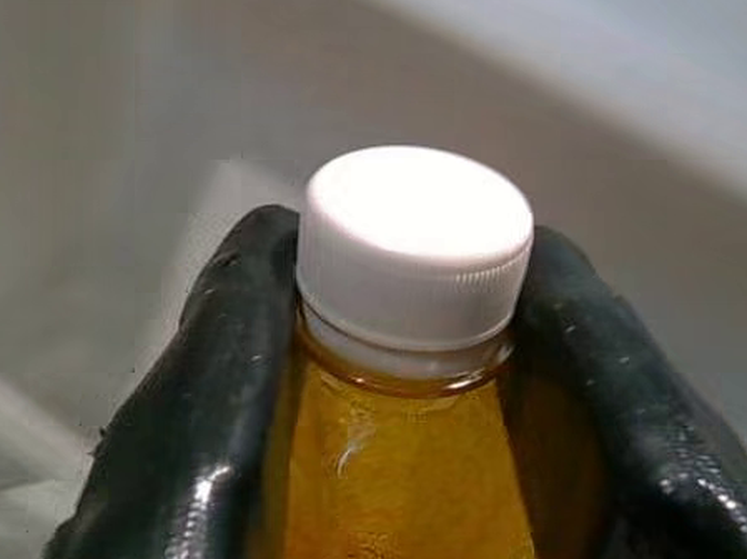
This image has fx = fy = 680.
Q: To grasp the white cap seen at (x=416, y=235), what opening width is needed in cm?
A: 2.5 centimetres
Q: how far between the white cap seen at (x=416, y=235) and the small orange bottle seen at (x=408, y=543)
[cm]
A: 4.6 centimetres
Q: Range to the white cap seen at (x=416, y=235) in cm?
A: 7.2 centimetres
